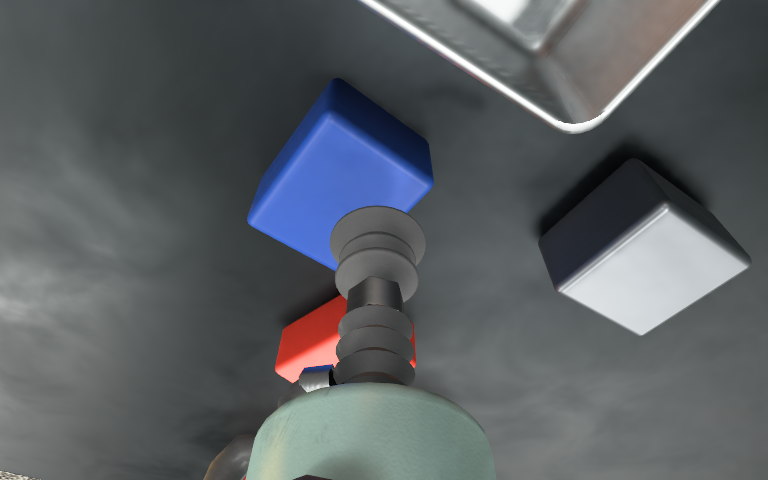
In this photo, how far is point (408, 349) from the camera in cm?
9.6

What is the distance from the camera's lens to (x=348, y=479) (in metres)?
0.059

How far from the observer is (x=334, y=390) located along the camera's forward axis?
7.0 centimetres

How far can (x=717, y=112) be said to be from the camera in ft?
0.519

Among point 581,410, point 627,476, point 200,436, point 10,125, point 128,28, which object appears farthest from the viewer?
point 627,476

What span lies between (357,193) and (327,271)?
6.8 centimetres

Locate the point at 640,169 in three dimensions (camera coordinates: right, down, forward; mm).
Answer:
(86, -24, 161)

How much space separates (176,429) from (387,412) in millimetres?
272

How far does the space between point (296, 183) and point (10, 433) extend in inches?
11.29

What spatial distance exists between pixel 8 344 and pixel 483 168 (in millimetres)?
245

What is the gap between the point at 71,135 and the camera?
16.5 centimetres

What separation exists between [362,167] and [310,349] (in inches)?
3.68

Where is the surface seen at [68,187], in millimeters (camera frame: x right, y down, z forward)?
(-117, -20, 178)

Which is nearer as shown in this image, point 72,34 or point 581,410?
point 72,34

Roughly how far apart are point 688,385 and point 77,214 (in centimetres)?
30.5

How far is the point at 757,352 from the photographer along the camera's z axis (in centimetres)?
23.9

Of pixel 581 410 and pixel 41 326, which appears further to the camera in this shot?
pixel 581 410

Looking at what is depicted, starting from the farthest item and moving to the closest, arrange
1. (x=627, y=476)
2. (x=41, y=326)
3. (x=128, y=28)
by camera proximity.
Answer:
(x=627, y=476) > (x=41, y=326) > (x=128, y=28)

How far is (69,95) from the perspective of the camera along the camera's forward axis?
0.156m

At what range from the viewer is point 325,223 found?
0.153 meters

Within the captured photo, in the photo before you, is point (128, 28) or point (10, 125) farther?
point (10, 125)

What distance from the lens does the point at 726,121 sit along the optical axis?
16.0 centimetres

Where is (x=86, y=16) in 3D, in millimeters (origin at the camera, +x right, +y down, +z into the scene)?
(-87, -65, 140)
